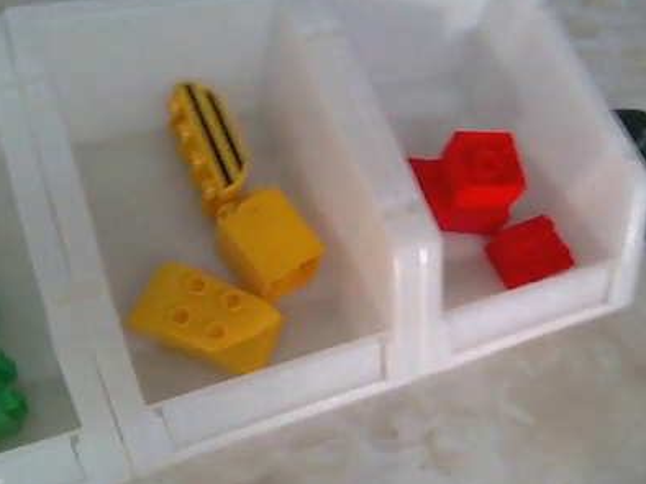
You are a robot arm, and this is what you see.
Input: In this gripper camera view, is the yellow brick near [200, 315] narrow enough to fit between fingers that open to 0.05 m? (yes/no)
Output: yes
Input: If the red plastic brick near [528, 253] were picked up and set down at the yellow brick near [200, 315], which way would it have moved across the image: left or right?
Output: left
